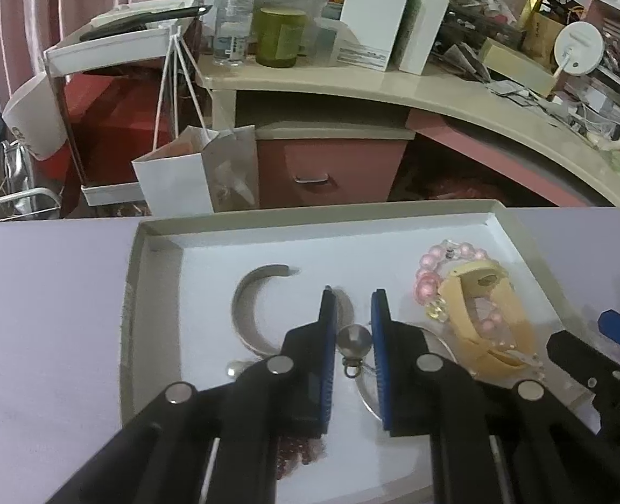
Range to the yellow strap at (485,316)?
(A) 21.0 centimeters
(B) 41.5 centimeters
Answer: (A)
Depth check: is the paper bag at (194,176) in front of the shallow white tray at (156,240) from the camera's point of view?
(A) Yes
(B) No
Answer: (B)
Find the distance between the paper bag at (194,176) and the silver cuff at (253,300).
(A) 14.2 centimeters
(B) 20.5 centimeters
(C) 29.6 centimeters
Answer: (C)
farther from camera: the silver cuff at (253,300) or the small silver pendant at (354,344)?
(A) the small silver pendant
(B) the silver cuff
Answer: (B)
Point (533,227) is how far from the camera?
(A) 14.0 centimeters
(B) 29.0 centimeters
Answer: (B)
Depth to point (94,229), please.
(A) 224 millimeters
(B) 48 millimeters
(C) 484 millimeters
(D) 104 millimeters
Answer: (A)
